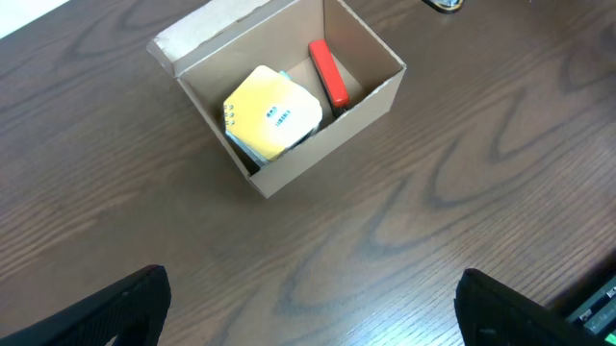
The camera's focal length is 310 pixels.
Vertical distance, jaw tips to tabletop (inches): 11
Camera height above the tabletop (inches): 15
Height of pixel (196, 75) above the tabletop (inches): 3
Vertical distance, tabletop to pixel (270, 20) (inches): 4
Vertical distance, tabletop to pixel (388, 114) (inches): 0
